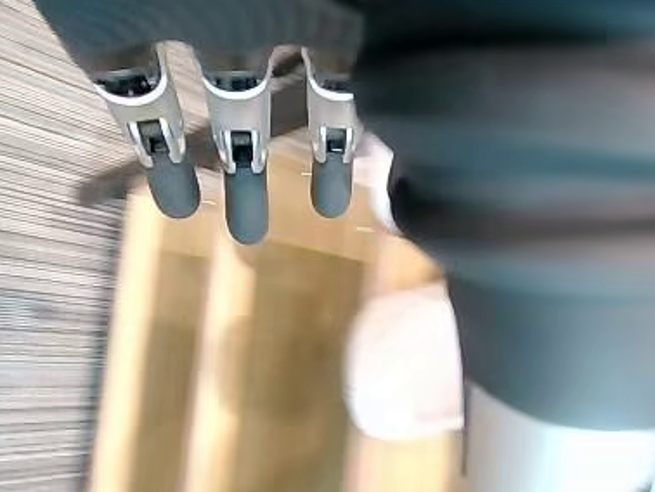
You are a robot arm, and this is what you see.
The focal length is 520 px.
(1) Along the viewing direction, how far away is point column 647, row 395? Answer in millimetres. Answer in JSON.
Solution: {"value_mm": 82}
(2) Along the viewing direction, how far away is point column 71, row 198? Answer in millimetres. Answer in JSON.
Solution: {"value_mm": 586}
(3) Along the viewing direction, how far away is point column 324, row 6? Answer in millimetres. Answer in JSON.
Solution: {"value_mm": 67}
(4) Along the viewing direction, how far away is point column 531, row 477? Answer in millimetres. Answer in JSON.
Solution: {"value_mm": 103}
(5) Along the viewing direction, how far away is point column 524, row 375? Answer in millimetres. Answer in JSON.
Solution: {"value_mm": 87}
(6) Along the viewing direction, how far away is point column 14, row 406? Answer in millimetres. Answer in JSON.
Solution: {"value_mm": 526}
